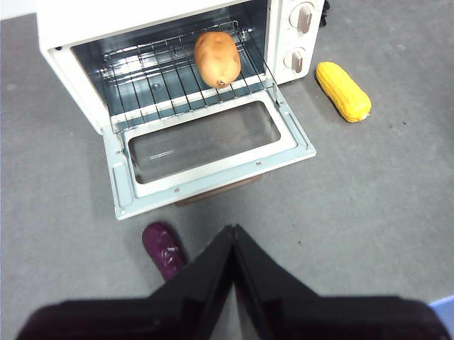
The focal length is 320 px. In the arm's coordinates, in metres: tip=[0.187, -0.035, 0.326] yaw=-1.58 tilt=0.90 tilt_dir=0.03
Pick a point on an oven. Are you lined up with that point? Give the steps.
Oven: at (72, 29)
Going straight down, the gripper lands at: (247, 328)
Gap right in the picture: about -0.186 m
Gap up in the picture: about 0.288 m
Picture right, in the arm's axes = (cos(yaw), sin(yaw)) = (cos(-1.58), sin(-1.58)) = (-0.009, -1.000)
Picture up, in the arm's axes = (-sin(yaw), cos(yaw)) = (1.000, -0.009)
Move = gap right * picture right + gap up * picture up = -0.186 * (-0.009, -1.000) + 0.288 * (1.000, -0.009) = (0.290, 0.183) m
Target = tip + move = (0.187, -0.035) + (0.290, 0.183) = (0.477, 0.148) m
Distance to move = sqrt(0.290^2 + 0.183^2) = 0.343 m
Lined up (within 0.02 m)? 0.343 >= 0.02, so no
